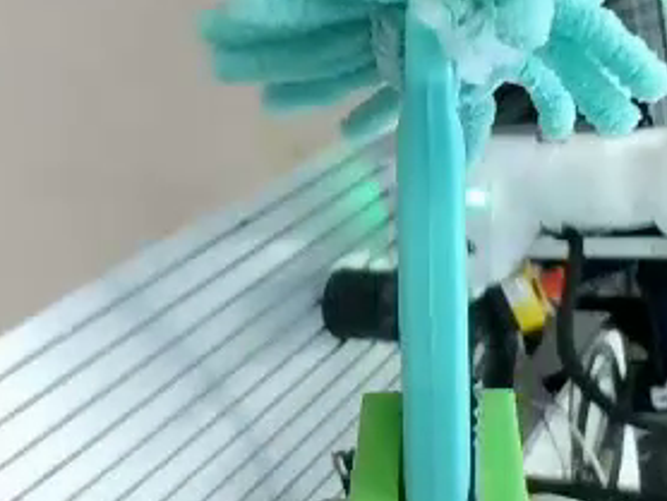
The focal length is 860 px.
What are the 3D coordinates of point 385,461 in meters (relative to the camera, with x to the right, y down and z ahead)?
(0.007, 0.031, 0.123)

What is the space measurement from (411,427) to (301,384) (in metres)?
0.773

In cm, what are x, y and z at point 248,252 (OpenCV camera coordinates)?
(-8.2, 0.2, 81.9)

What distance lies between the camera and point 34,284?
479 millimetres

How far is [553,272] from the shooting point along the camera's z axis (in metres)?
1.159

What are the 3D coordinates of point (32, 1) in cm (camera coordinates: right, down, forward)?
(-17.6, -14.2, 46.8)

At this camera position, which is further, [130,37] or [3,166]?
[130,37]

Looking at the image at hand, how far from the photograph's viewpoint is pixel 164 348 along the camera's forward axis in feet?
2.426

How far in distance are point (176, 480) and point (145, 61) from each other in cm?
38.4

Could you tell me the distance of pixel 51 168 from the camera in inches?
19.17

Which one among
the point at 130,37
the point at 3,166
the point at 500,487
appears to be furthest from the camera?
the point at 130,37

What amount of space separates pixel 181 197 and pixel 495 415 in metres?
0.455

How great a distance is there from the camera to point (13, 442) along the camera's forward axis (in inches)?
24.14

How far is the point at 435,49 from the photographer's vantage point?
0.119m

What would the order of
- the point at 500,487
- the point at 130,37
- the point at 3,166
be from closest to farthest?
the point at 500,487 < the point at 3,166 < the point at 130,37

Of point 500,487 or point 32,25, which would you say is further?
point 32,25

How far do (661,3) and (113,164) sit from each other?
167.2 cm

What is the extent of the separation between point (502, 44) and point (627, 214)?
0.863 m

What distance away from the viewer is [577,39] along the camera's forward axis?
0.133 meters

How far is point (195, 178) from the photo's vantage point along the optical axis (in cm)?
57.4

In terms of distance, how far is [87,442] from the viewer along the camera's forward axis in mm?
670

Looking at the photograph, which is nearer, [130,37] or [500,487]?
[500,487]

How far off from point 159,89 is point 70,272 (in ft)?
0.436
